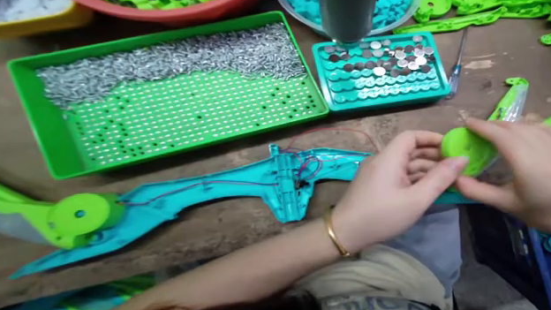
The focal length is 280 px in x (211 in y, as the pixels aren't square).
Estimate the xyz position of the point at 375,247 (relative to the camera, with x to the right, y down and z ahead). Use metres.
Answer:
(0.130, 0.164, 0.365)

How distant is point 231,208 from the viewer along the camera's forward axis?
1.103ft

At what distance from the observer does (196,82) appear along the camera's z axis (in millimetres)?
334

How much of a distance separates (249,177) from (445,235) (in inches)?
12.59

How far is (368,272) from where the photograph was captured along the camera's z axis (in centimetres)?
33.0

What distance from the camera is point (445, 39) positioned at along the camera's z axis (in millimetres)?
275

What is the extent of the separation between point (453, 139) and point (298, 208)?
0.577ft

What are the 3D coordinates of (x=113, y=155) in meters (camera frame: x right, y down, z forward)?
(-0.147, -0.002, 0.355)

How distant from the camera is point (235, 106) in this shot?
0.325 m

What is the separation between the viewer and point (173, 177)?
1.147 ft

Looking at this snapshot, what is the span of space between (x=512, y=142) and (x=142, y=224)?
1.127ft

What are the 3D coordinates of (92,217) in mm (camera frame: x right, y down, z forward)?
(-150, 71, 337)

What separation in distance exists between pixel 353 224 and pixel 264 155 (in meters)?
0.158

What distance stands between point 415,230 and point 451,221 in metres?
0.080

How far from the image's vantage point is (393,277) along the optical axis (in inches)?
12.92

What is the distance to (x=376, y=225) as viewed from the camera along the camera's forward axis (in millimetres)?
185

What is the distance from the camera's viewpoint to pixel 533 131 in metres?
0.158

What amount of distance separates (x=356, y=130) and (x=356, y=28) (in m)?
0.153
